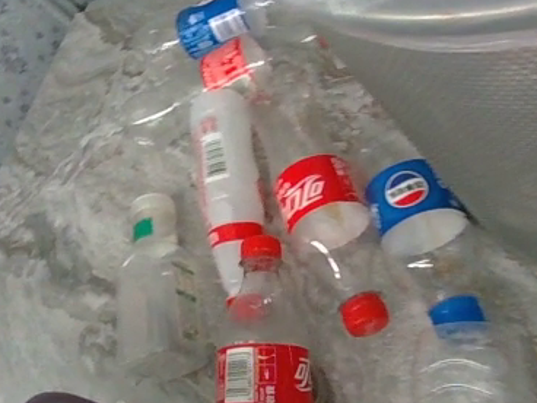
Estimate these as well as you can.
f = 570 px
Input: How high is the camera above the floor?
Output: The camera is at 38.1 cm.
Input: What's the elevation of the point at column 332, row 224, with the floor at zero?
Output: It's 4.6 cm up.
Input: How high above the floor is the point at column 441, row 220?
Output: Its height is 4.0 cm.
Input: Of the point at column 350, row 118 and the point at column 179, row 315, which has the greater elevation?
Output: It's the point at column 179, row 315.
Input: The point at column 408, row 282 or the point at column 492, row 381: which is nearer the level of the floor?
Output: It's the point at column 408, row 282.
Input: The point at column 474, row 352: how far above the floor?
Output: Its height is 4.6 cm.
